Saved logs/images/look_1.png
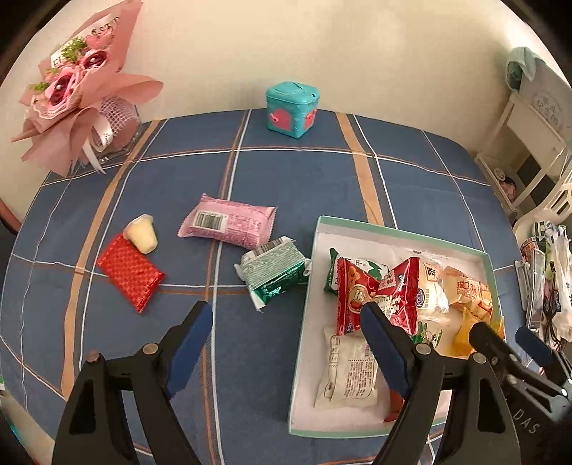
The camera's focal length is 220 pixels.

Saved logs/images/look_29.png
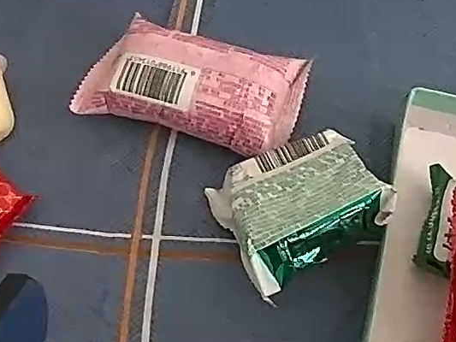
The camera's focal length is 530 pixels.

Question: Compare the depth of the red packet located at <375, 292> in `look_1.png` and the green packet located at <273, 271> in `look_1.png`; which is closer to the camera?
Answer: red packet

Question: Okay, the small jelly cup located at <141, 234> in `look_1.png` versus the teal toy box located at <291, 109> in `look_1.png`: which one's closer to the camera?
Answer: small jelly cup

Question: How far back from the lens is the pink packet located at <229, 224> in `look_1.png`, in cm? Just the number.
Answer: 23.4

